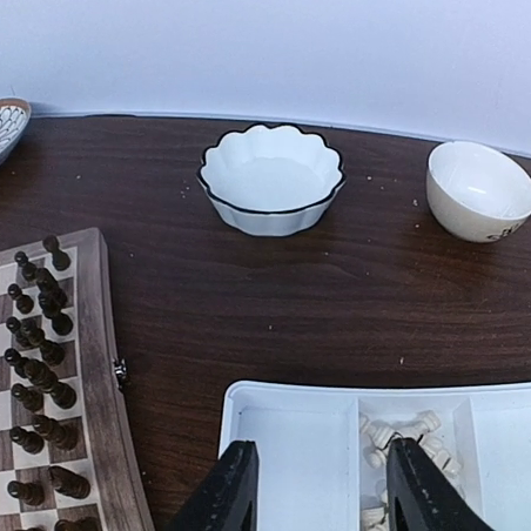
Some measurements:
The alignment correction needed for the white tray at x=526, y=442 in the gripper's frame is 16.1 centimeters to the right and 15.5 centimeters down.
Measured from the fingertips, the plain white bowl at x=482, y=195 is 37.9 centimeters away.
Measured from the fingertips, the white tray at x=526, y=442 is 24.9 centimeters away.
